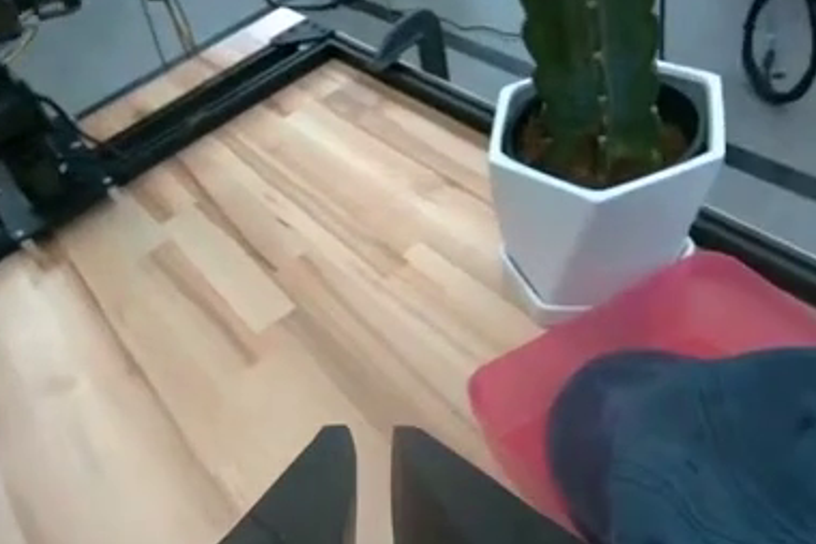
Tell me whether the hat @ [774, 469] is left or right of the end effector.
Right

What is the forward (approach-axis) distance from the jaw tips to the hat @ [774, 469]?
Approx. 181 mm

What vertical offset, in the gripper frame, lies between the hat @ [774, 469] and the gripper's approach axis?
Down by 112 mm

